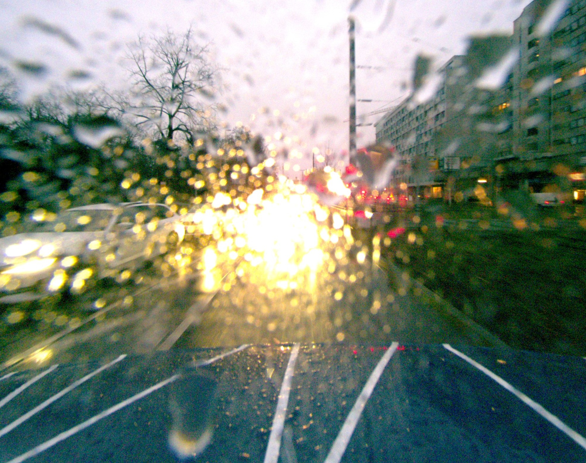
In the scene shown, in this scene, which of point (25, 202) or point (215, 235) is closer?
point (215, 235)

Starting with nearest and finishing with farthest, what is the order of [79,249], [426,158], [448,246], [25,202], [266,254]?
1. [79,249]
2. [266,254]
3. [448,246]
4. [25,202]
5. [426,158]

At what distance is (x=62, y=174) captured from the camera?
2252 centimetres

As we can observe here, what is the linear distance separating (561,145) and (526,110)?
30.1 ft

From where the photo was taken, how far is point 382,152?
4310 centimetres

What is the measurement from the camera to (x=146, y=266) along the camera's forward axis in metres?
6.83

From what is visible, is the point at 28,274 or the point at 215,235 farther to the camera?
the point at 215,235

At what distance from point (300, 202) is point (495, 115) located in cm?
6806

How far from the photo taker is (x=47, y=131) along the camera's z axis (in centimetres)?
1986

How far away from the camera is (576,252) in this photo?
8.36 metres

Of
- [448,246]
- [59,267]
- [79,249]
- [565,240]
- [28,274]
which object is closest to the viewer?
[28,274]

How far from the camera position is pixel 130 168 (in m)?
53.2

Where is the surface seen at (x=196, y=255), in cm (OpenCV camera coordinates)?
(-354, 84, 1094)

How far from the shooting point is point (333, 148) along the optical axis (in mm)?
29051

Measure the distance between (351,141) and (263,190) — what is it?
53687mm

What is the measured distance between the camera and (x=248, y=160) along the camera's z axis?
3968cm

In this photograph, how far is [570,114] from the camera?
46727mm

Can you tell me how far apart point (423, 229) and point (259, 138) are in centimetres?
4438

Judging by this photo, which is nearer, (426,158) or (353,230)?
(353,230)

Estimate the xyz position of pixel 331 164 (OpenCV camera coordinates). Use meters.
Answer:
(3.94, -6.86, 29.12)

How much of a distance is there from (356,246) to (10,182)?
30708 mm

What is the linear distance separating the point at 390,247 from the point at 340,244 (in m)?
1.68

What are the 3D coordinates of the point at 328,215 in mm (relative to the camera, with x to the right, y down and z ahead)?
(2832, -1298, 22761)
